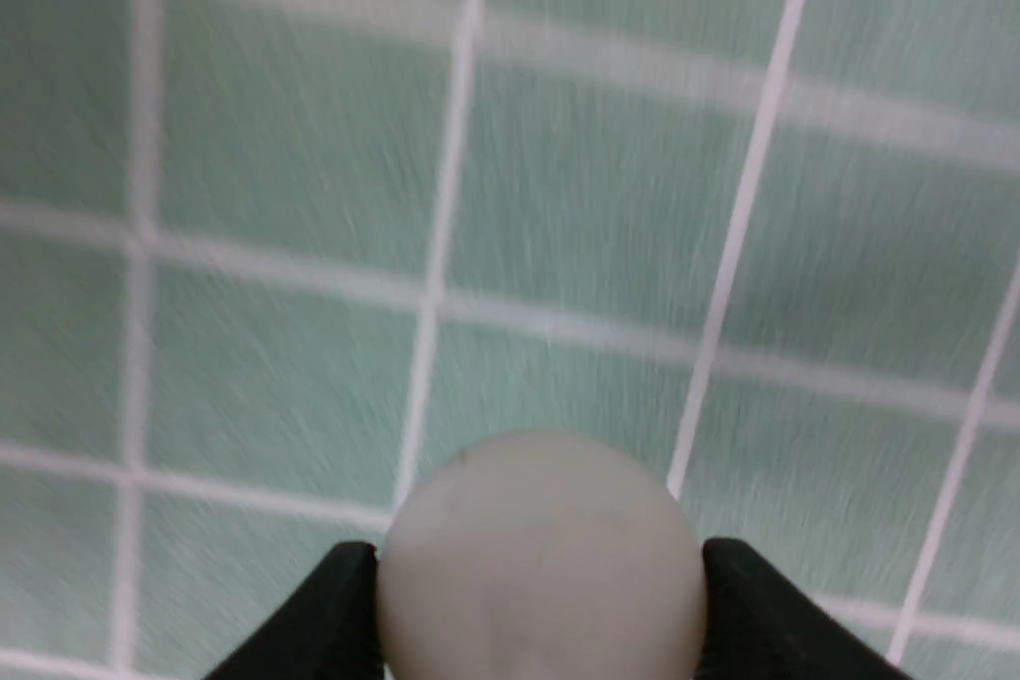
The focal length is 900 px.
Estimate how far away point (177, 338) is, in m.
0.15
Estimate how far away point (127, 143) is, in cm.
13.6
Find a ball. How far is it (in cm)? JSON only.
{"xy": [542, 569], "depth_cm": 9.5}
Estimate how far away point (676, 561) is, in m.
0.10
